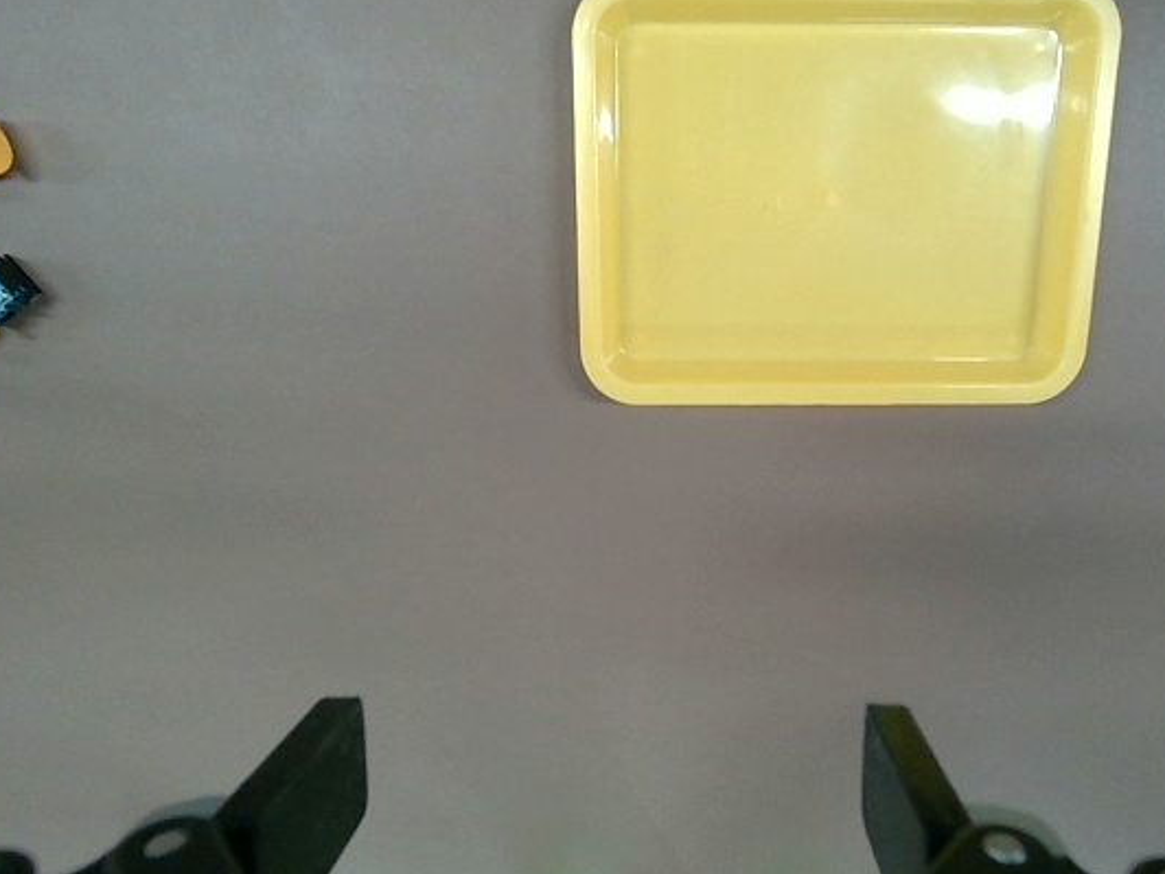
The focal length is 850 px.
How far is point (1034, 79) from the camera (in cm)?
54.2
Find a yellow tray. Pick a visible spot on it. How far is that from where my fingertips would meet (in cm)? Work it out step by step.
Where the fingertips would meet: at (622, 719), depth ≈ 16.4 cm
Yellow tray: at (839, 171), depth ≈ 55.6 cm
Ahead = object depth − fingertip depth = 55.6 − 16.4 = 39.2 cm
Right of the fingertips ≈ 11.7 cm
Down from the fingertips ≈ -21.7 cm
Total distance = √(ahead² + right² + down²) = √(39.2² + 11.7² + (-21.7)²) = 46.3 cm
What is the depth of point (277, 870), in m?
0.117
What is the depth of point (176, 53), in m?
0.532
